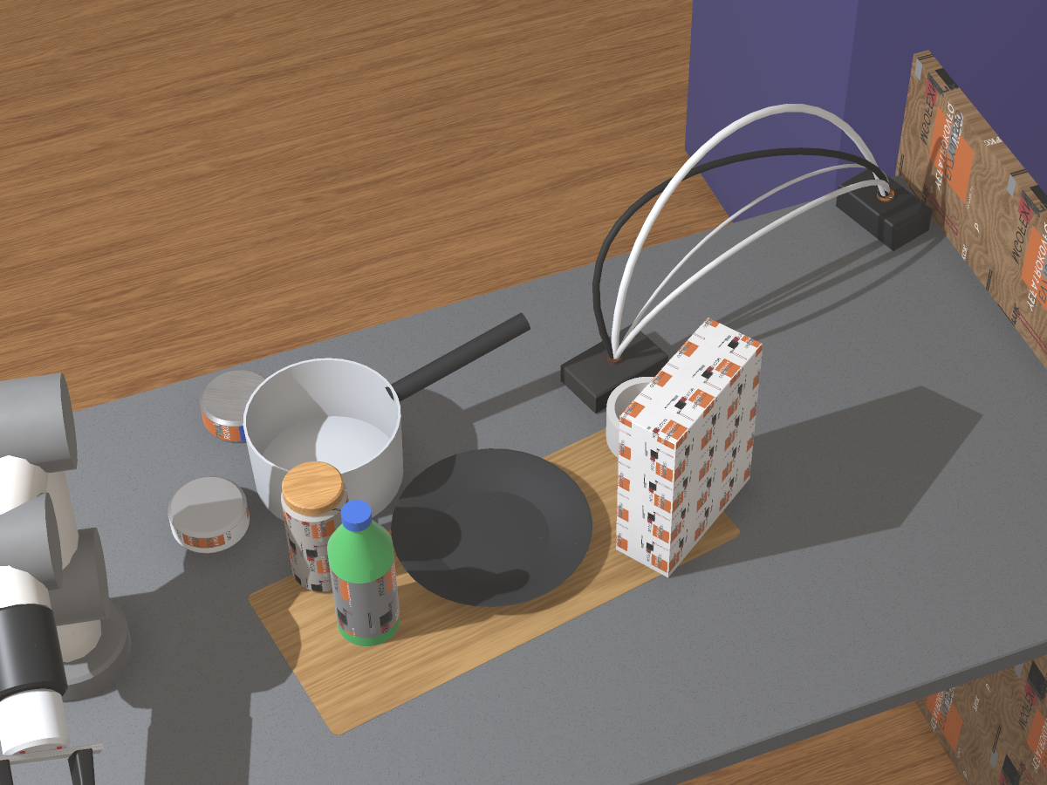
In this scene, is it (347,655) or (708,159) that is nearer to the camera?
(347,655)

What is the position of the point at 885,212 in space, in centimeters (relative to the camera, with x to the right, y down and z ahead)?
(43.7, -21.8, 259.3)

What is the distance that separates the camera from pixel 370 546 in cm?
212.6

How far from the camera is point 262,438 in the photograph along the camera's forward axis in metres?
2.386

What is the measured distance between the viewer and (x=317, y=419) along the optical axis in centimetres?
243.2

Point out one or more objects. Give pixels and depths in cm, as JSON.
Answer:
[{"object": "plate", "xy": [491, 528], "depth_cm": 232.3}, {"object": "pot", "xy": [345, 419], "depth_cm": 243.0}]

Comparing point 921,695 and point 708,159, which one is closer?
point 921,695

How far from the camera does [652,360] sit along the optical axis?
2449 millimetres

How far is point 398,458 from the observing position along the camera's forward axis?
2.332 metres

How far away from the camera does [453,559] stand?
7.530 feet

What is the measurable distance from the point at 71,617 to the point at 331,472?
29.7 cm

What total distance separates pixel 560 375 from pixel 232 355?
4.263 feet

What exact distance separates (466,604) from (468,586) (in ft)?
0.115

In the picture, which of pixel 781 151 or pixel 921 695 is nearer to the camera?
pixel 921 695

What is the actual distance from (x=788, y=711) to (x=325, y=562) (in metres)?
0.498

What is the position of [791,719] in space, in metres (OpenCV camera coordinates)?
(0.270, 0.329, 2.160)

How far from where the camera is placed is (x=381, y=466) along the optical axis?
2294mm

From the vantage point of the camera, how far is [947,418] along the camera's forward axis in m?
2.424
